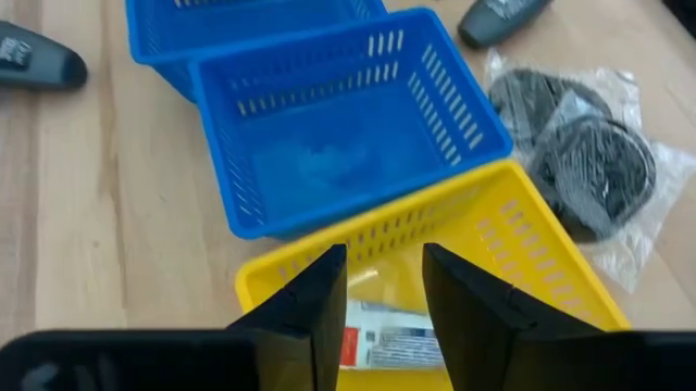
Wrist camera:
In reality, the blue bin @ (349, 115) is 151mm wide.
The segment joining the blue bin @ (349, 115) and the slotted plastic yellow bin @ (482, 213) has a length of 113mm.
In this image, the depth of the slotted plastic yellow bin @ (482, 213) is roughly 209mm.
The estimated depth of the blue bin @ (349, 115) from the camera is 253mm.
